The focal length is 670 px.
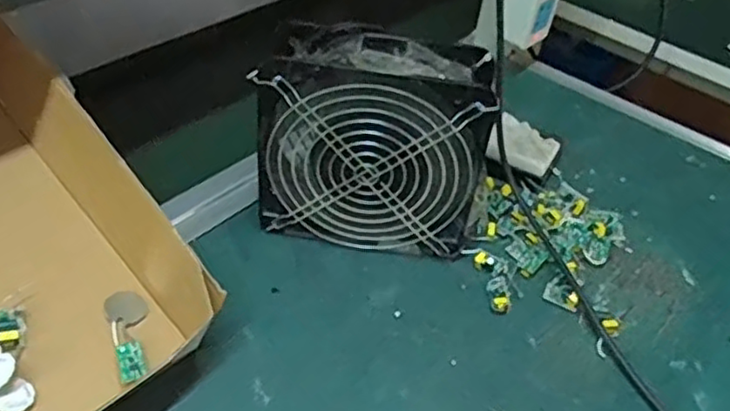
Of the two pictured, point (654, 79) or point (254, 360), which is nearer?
point (254, 360)

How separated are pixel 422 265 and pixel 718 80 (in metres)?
0.492

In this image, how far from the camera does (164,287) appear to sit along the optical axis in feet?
1.384

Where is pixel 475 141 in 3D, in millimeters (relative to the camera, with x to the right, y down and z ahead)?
(70, -41, 431)

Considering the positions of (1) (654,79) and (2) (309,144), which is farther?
(1) (654,79)

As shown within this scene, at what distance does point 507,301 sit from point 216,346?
198 mm

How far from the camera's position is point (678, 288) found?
501 millimetres

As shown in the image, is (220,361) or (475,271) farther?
(475,271)

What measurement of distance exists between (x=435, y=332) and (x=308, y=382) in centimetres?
9.3

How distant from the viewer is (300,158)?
1.491 feet

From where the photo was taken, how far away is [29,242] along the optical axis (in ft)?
1.421

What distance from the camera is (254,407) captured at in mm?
400

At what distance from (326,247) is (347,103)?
125 mm

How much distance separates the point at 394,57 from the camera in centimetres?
41.5

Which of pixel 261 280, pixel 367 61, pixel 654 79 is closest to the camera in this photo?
pixel 367 61

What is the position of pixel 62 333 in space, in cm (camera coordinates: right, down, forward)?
(-18.3, 7.8, 40.8)

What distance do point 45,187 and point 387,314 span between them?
0.805 feet

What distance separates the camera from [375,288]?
1.564 ft

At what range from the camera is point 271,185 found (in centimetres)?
47.1

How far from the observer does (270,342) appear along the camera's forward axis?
17.14 inches

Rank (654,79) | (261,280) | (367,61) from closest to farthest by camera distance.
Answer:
(367,61), (261,280), (654,79)

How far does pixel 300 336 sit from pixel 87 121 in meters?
0.195

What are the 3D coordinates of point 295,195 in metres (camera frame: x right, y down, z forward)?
(-0.049, -0.007, 0.474)
